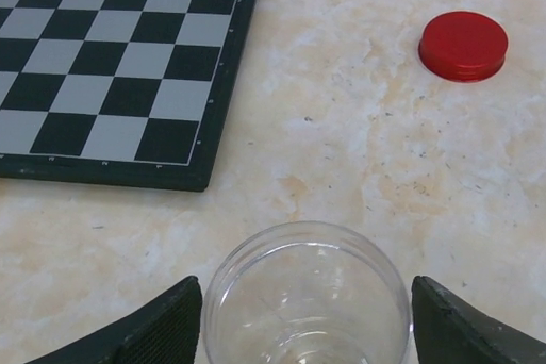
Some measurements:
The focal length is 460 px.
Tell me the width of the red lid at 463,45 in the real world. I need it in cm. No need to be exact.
6 cm.
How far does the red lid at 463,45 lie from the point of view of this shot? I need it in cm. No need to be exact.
34 cm.
